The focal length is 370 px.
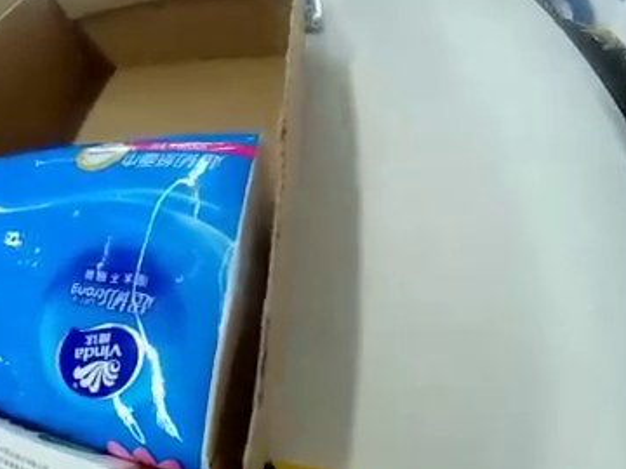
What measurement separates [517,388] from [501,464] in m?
0.032

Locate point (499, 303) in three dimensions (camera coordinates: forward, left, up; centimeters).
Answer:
(14.6, -8.4, -2.6)

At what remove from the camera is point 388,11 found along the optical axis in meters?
0.268

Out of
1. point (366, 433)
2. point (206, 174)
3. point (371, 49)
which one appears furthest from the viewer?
point (371, 49)

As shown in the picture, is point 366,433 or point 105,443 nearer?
point 105,443

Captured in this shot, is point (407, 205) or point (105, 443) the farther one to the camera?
point (407, 205)

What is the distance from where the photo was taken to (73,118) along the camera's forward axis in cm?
18.7

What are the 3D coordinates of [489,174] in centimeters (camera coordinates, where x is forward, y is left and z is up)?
(18.1, -9.6, 3.6)

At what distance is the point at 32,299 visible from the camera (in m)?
0.073

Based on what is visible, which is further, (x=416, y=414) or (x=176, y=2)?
(x=176, y=2)

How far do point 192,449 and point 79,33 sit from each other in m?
0.248

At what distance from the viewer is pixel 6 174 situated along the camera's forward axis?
3.74 inches

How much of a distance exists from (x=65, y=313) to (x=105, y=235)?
22 mm

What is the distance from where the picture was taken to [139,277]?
0.077m

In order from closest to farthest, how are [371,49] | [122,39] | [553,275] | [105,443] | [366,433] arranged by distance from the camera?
1. [105,443]
2. [366,433]
3. [553,275]
4. [122,39]
5. [371,49]

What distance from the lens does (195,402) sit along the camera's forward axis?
0.222 ft

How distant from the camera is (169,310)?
0.075m

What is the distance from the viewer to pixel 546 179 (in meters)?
0.184

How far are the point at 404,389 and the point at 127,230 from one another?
10.9cm

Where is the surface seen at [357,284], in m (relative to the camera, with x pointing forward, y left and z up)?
(0.147, -0.018, -0.019)

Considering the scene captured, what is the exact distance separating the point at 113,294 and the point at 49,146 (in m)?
0.155

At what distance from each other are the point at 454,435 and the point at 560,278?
96 millimetres

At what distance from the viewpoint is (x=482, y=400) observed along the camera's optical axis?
0.411ft
